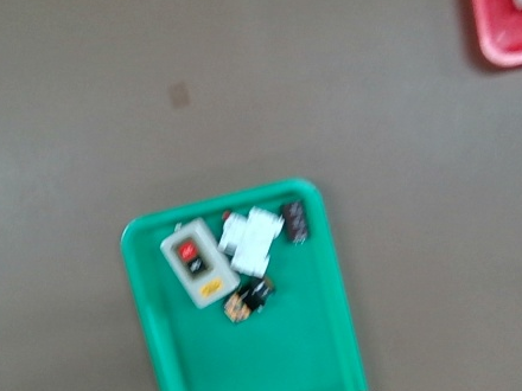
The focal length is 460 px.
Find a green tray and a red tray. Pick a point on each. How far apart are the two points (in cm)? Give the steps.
Green tray: pixel (274, 377), depth ≈ 62.6 cm
Red tray: pixel (516, 37), depth ≈ 55.6 cm
Difference in the image plane ≈ 52.5 cm
Depth difference = 62.6 − 55.6 = 7.0 cm
Straight-line distance = √(difference in the image plane² + depth difference²) = √(52.5² + 7.0²) = 53.0 cm
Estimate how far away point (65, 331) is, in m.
0.64
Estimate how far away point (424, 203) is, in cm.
59.0
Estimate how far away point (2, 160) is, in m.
0.62
